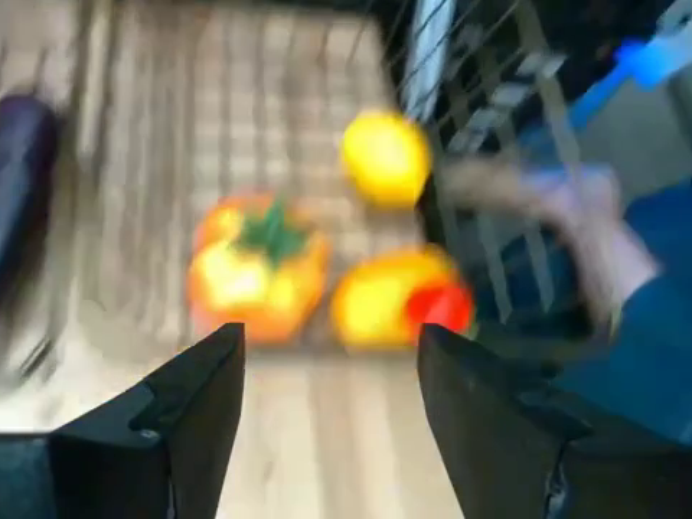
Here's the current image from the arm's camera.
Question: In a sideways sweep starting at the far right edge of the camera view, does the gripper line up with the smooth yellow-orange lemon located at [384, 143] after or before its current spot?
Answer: before

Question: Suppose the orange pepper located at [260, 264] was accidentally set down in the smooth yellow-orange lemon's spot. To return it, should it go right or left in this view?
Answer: left

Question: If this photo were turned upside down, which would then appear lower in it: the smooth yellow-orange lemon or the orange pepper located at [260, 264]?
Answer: the smooth yellow-orange lemon

